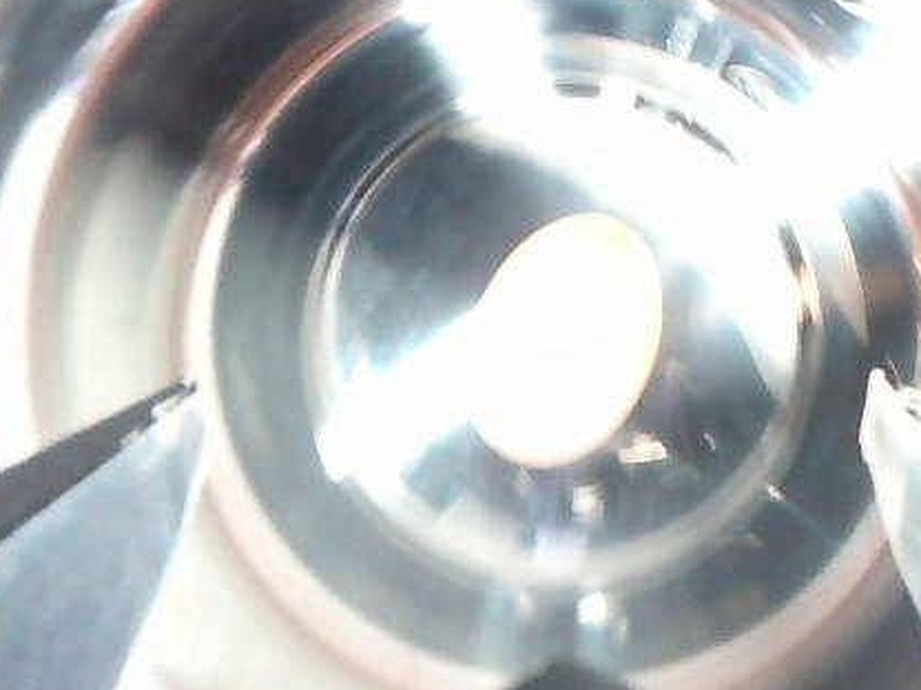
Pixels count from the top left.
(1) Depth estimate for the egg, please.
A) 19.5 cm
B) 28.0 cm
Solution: B
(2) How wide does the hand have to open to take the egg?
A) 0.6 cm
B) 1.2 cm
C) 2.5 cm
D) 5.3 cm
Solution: D
